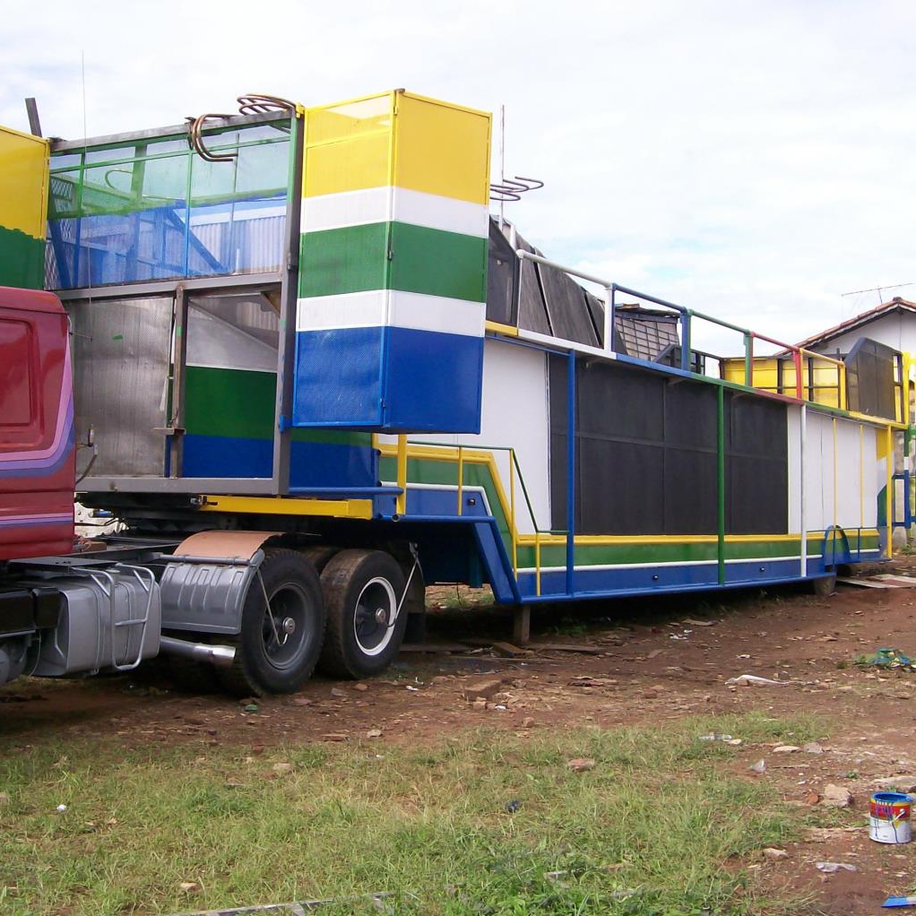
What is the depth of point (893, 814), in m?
4.910
